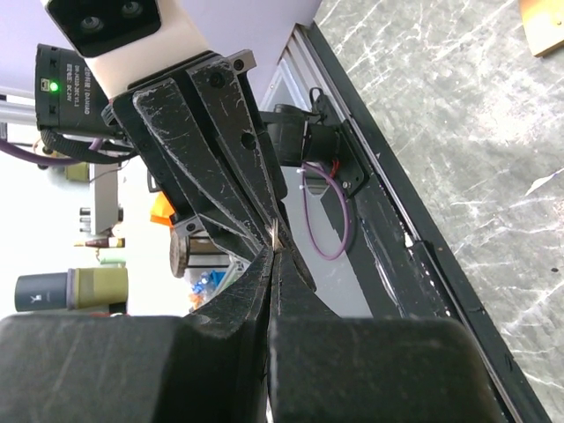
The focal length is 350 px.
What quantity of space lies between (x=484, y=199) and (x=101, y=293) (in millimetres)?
2393

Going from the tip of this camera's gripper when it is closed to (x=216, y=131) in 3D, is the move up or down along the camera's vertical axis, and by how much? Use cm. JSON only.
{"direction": "up", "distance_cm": 5.7}

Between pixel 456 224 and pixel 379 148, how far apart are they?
0.16 m

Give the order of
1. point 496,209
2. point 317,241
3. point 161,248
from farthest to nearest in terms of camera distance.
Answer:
1. point 161,248
2. point 317,241
3. point 496,209

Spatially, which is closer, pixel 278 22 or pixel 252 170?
pixel 252 170

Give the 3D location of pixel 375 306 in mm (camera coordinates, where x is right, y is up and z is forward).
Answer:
(125, -138, 493)

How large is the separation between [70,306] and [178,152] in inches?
96.26

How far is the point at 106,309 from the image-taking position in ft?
7.54

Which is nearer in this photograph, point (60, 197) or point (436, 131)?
point (436, 131)

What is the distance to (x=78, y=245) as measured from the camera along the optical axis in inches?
94.85

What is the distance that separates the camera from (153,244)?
8.153 feet

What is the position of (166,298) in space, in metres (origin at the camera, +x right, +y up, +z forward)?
(-0.807, -0.590, 2.295)

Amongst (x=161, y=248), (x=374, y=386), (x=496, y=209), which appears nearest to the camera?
(x=374, y=386)

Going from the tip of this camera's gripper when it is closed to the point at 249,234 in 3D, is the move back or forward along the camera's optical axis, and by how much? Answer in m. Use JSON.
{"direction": "forward", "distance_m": 0.019}

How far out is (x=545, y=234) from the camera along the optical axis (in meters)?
0.32

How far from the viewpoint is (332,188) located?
1.900ft

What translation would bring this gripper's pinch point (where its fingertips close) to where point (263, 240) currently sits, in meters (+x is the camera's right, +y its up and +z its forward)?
(-0.007, 0.004, 0.018)

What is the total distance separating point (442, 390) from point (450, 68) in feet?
1.48

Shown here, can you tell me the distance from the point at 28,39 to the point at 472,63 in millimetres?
676

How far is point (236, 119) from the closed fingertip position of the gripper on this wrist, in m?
0.07

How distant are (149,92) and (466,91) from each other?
1.169ft

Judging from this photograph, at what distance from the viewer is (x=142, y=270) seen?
7.764 feet

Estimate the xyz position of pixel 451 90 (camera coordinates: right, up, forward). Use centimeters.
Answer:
(19.1, 13.9, 40.1)

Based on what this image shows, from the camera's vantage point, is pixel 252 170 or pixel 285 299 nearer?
pixel 285 299

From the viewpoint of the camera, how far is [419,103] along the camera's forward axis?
0.44m

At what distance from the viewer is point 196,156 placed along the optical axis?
169mm

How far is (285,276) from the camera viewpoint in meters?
0.11
